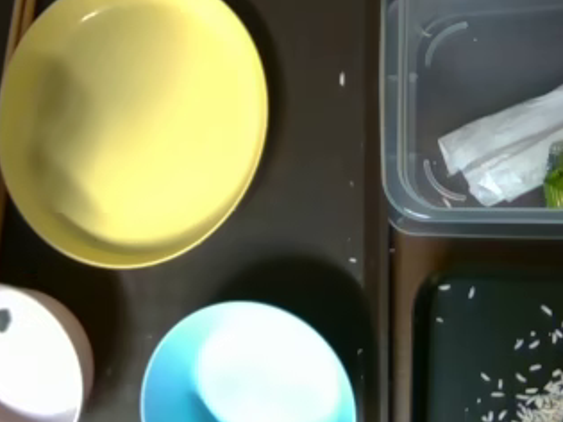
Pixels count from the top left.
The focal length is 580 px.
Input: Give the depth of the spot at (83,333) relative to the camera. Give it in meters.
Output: 0.366 m.
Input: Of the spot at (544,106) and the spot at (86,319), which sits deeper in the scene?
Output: The spot at (86,319).
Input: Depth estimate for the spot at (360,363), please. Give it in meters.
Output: 0.338 m.
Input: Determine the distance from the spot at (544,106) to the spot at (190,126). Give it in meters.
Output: 0.203 m.
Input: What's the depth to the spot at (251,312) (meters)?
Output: 0.322 m.
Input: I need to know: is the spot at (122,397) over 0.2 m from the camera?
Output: Yes.
